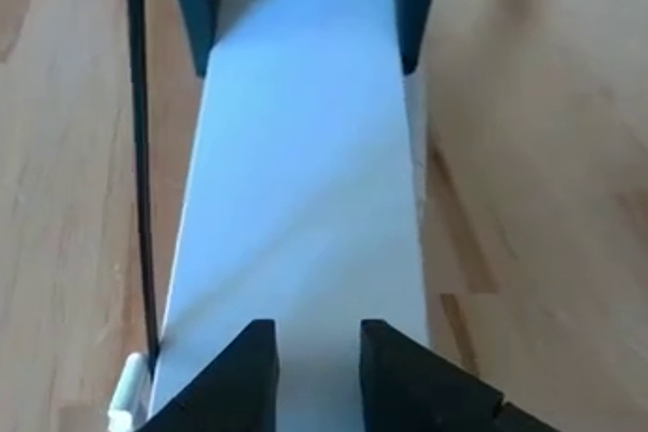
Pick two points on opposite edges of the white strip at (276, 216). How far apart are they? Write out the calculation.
True size ≈ 4.8 cm
Edges: (187, 202), (417, 239)
Size in the image = √((417 - 187)² + (239 - 202)²) = 233 px
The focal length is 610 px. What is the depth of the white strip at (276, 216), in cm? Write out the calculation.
Depth = focal length · true size / size in the image = 610 · 4.8 / 233 = 12.6 cm
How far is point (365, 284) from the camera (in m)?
0.116
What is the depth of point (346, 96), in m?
0.144
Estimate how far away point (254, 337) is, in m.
0.097
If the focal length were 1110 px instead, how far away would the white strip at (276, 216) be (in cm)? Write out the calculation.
Depth = focal length · true size / size in the image = 1110 · 4.8 / 233 = 22.9 cm
